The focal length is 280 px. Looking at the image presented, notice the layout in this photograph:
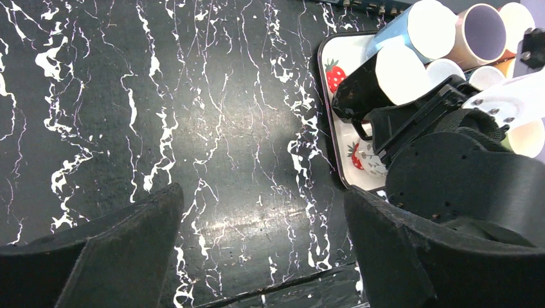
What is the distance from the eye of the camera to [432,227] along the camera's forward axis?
8.8 centimetres

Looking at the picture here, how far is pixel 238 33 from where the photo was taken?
1.372 ft

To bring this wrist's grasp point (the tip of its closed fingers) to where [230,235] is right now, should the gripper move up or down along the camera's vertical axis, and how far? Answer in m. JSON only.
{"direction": "down", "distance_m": 0.098}

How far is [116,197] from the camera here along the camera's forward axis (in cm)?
36.6

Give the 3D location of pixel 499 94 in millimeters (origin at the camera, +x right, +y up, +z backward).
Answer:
(179, 49, -212)

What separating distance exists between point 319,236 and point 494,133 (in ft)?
0.924

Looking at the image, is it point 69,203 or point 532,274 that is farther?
point 69,203

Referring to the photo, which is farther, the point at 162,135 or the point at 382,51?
the point at 162,135

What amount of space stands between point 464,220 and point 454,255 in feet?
0.319

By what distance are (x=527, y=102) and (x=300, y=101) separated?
0.913 feet

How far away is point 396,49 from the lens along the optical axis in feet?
1.117

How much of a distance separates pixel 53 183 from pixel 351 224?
375 millimetres

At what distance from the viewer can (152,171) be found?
37.9cm

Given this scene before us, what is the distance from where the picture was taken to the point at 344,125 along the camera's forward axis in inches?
18.10

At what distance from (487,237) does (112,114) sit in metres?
0.404

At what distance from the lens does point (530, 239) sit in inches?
5.03

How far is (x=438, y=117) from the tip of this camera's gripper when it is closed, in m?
0.174

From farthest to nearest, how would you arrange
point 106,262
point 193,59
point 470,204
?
point 193,59 → point 470,204 → point 106,262

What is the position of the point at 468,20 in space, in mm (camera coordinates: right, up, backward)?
(288, 195, -393)

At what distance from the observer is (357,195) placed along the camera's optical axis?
0.129m

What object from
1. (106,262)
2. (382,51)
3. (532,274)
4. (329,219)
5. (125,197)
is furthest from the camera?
(329,219)

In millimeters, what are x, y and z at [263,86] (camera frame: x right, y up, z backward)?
(-7, 107, -427)

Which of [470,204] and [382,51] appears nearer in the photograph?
[470,204]

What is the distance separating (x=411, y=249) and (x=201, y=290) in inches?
14.86

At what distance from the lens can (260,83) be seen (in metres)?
0.426

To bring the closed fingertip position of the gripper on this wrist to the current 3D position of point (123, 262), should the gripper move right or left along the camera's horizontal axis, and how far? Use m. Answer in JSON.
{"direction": "left", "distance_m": 0.043}

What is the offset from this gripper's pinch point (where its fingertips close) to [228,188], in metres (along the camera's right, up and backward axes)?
(-0.055, -0.029, -0.258)
